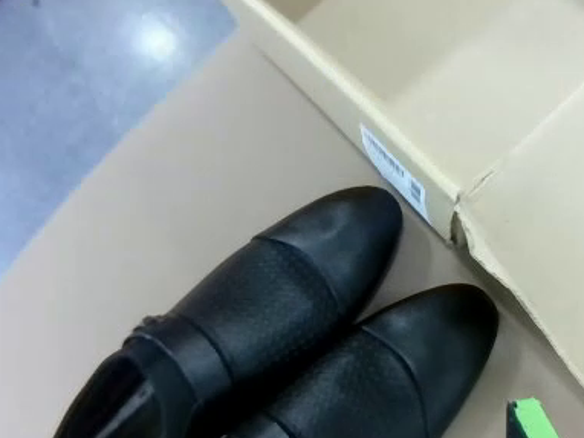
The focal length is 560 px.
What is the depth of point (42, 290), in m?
0.426
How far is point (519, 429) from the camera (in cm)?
11.9
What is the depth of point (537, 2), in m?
0.359
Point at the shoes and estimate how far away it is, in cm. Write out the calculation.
Position in the image: (285, 345)
Edges: (184, 297), (262, 394)
Span in pixels = √((262 − 184)² + (394 − 297)²) = 124 px
Actual span ≈ 7.3 cm
Depth = focal length × actual span ÷ span in pixels = 560 × 7.3 ÷ 124 = 33.0 cm
